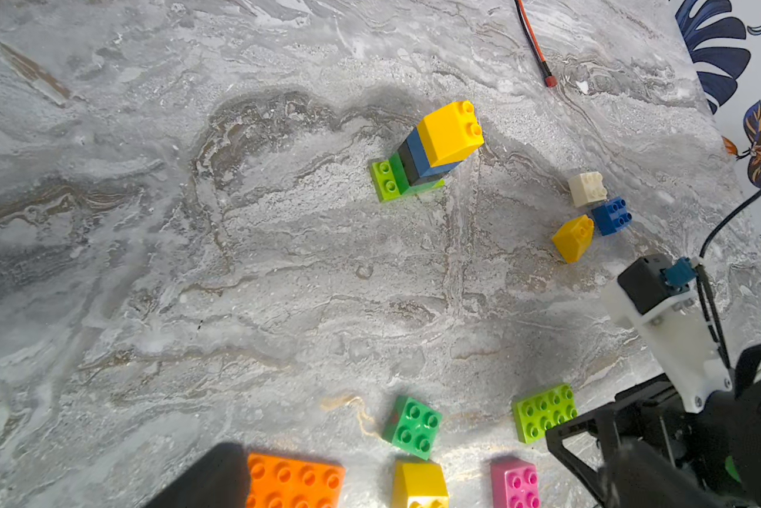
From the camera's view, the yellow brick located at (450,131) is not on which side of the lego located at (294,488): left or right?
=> Left
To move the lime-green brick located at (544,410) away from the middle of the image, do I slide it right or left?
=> Right
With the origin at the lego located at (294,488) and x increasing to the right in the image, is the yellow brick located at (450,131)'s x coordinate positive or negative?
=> Positive
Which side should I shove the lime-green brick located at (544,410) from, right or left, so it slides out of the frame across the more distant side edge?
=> Right
